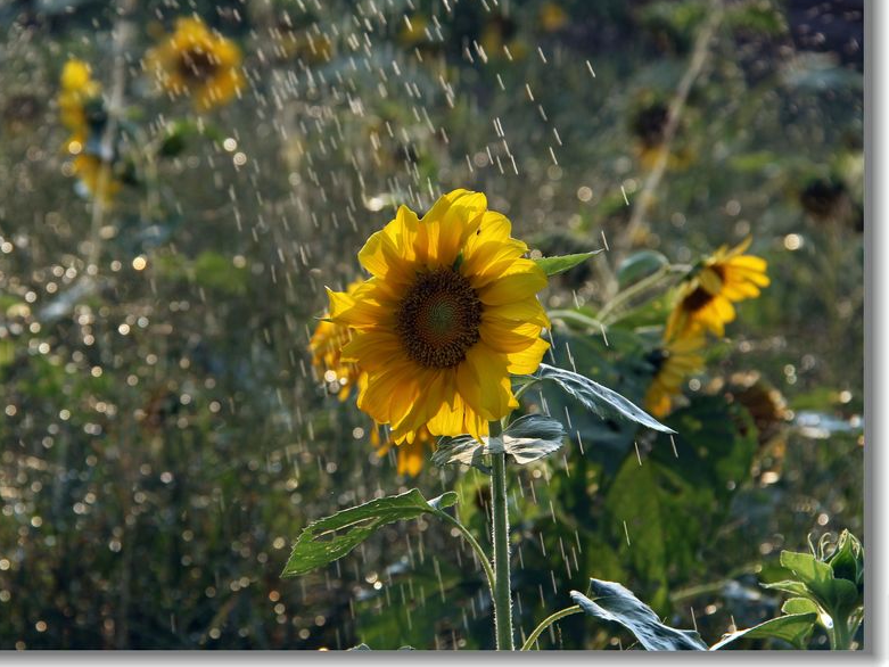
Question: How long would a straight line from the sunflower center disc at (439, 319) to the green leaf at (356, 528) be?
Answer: 0.14 m

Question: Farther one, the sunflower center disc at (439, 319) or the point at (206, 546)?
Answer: the point at (206, 546)

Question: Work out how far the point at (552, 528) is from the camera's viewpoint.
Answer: 1.61 m

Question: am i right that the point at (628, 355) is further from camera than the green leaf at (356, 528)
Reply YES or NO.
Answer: YES

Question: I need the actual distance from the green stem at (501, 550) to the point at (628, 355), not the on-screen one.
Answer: 0.36 m

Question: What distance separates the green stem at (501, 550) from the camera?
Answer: 1.26 m

